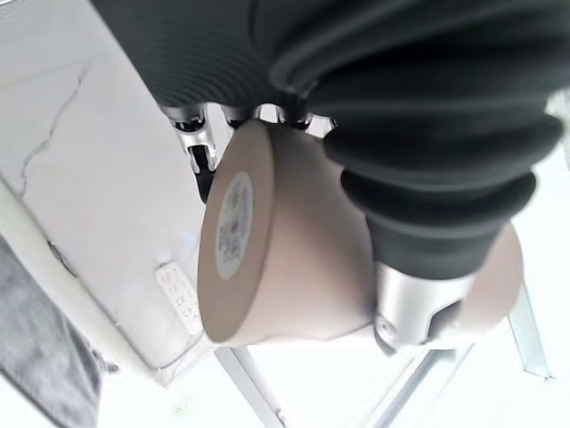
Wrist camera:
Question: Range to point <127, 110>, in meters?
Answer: ~0.745 m

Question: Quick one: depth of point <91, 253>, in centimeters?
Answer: ~68.5 cm

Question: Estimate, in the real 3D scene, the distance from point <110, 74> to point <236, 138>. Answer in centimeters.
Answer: ~84.0 cm

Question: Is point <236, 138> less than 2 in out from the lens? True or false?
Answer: false

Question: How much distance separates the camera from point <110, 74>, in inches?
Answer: ~28.9 in

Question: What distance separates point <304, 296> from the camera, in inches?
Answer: ~3.5 in

